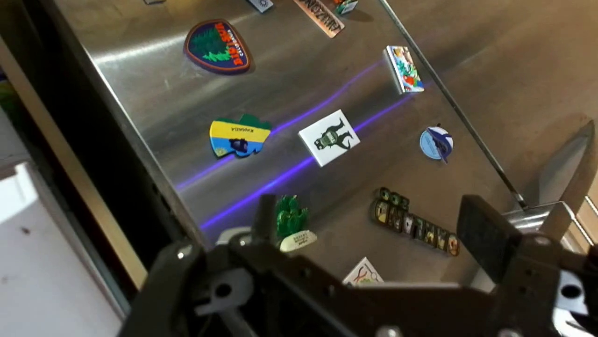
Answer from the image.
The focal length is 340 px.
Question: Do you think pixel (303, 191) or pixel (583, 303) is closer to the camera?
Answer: That's pixel (583, 303).

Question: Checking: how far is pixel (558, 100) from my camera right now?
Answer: Depth: 813 mm.

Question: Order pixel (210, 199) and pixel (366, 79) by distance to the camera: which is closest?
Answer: Pixel (210, 199), it seems.

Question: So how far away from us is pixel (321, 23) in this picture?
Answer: Around 530 mm.

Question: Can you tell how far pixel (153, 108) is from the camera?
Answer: Its depth is about 374 mm.

